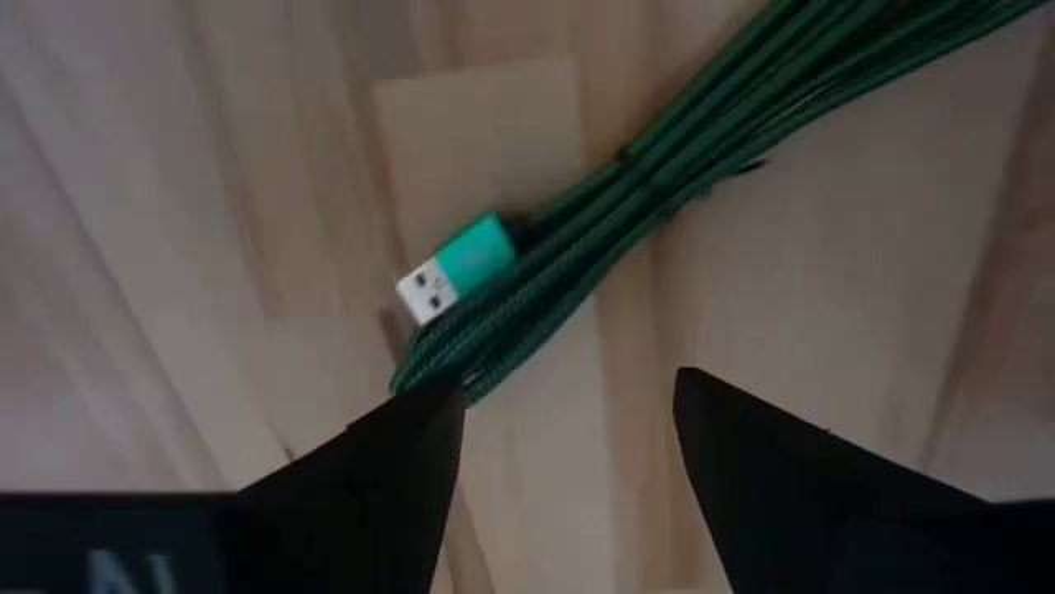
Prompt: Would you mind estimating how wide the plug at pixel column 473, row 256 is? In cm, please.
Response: 1.2

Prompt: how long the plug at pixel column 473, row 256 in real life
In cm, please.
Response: 2.9

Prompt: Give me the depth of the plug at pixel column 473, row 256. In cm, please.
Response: 11.8

